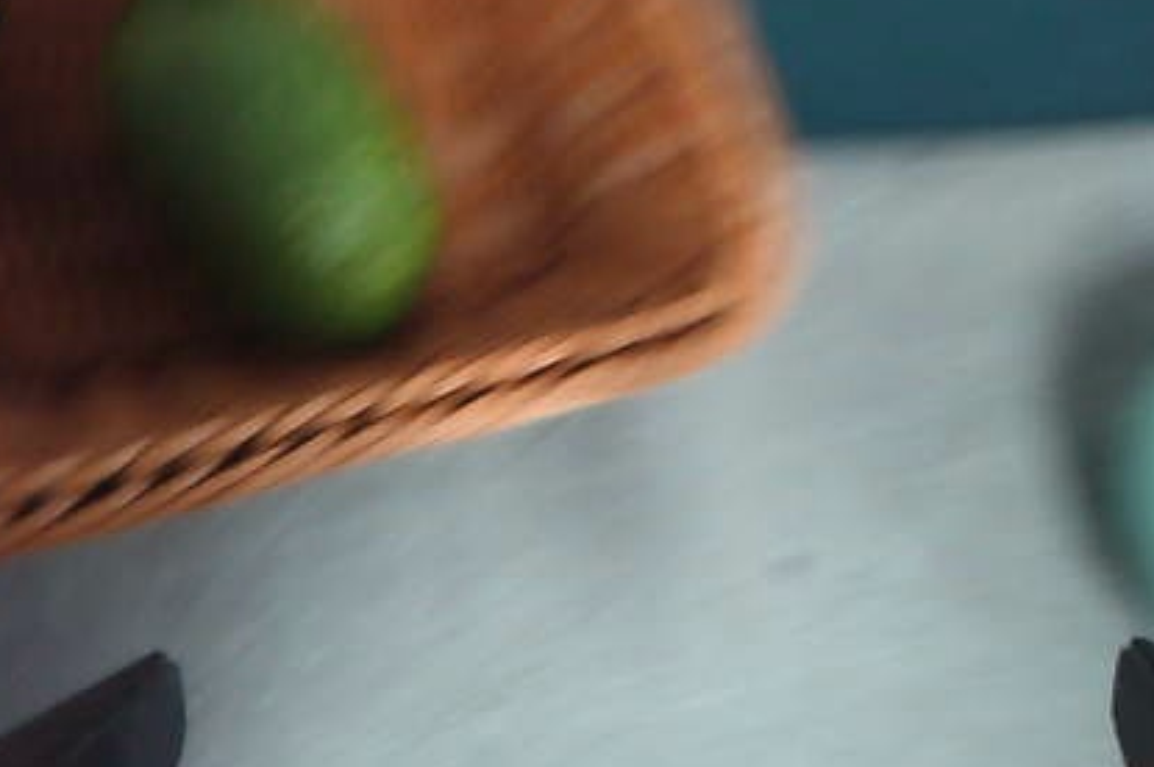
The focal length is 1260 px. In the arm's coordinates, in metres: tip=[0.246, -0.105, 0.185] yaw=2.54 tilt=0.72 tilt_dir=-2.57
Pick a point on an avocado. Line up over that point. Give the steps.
Avocado: pixel (276, 184)
Where the gripper would land: (417, 733)
Offset right in the image ≈ -0.039 m
Offset up in the image ≈ 0.092 m
Image right, in the arm's axes = (cos(yaw), sin(yaw)) = (cos(2.54), sin(2.54)) = (-0.824, 0.566)
Image up, in the arm's axes = (-sin(yaw), cos(yaw)) = (-0.566, -0.824)
Move = offset right × image right + offset up × image up = -0.039 × (-0.824, 0.566) + 0.092 × (-0.566, -0.824) = (-0.020, -0.098) m
Goal = tip + move = (0.246, -0.105) + (-0.020, -0.098) = (0.226, -0.203) m
Length of the move = √((-0.020)² + (-0.098)²) = 0.100 m
Lined up before the move (within 0.02 m)? 0.100 ≥ 0.02, so no
